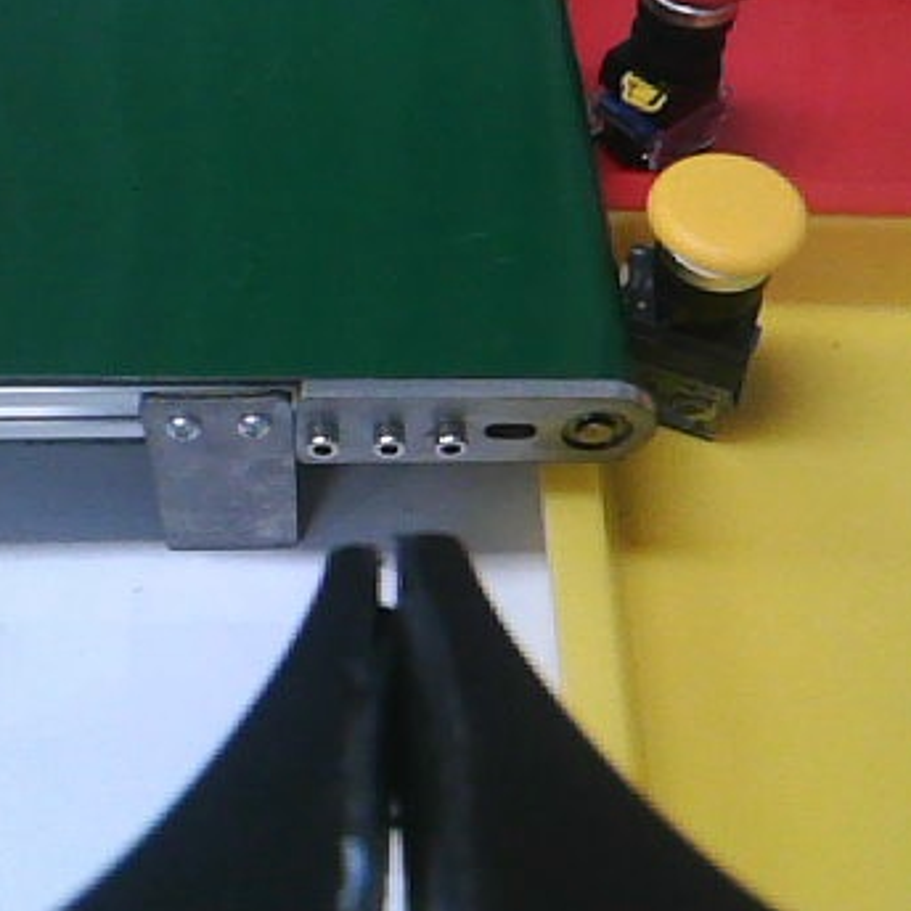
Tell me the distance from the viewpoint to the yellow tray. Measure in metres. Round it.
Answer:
0.33
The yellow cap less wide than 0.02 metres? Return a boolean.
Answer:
false
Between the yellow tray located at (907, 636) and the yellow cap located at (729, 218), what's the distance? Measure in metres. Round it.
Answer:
0.12
